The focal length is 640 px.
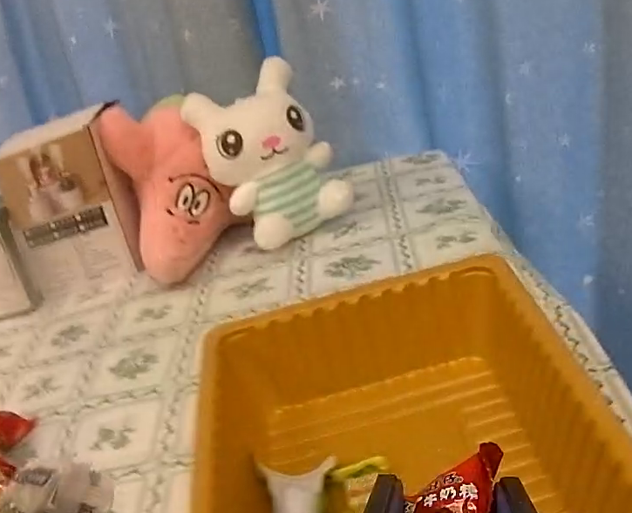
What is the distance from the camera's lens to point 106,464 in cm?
45.9

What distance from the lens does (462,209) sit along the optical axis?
0.68 metres

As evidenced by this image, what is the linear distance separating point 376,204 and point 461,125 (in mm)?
237

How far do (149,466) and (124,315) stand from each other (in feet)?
0.80

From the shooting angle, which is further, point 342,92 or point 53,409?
point 342,92

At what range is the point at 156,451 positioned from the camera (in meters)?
0.46

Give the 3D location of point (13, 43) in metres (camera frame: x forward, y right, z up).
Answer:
(0.998, -0.530, 0.370)

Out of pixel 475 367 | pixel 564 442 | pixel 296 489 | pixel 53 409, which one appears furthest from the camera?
pixel 53 409

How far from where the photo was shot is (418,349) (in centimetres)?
45.8

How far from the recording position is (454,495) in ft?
0.43

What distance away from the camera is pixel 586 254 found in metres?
0.94

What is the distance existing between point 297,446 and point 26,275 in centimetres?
47.4

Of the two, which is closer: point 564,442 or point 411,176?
point 564,442

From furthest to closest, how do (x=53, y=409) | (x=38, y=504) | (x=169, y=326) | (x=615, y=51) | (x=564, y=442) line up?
(x=615, y=51) > (x=169, y=326) > (x=53, y=409) > (x=564, y=442) > (x=38, y=504)

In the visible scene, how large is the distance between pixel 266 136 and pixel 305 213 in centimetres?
9.3

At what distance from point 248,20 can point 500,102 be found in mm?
364

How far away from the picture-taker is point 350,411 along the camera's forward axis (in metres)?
0.44

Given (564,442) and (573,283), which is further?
(573,283)

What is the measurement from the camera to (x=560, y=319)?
466 millimetres

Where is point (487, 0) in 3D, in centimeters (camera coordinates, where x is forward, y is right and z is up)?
(81.0, 21.4, 34.9)

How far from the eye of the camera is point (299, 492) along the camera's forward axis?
0.35 m

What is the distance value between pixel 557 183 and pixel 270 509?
705 mm

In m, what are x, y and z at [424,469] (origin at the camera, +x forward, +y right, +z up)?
(0.377, 0.064, -0.129)
